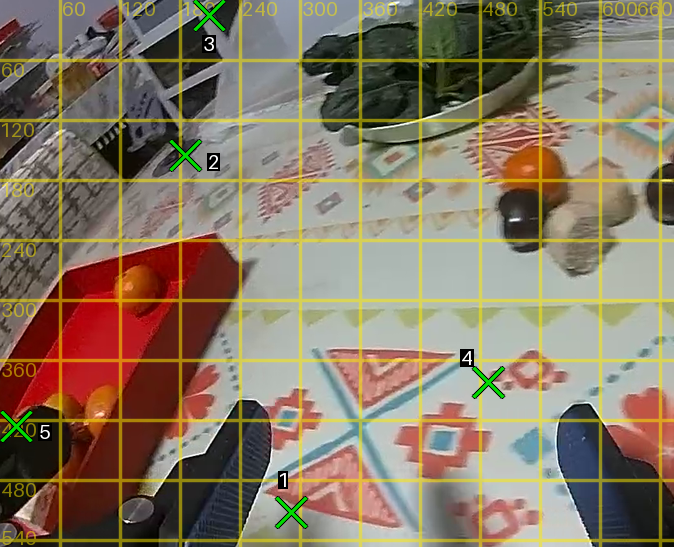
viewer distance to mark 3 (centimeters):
134.1
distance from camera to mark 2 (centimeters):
62.9
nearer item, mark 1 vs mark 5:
mark 5
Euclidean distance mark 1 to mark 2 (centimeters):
53.6
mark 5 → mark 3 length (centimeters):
150.4
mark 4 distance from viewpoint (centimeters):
18.9
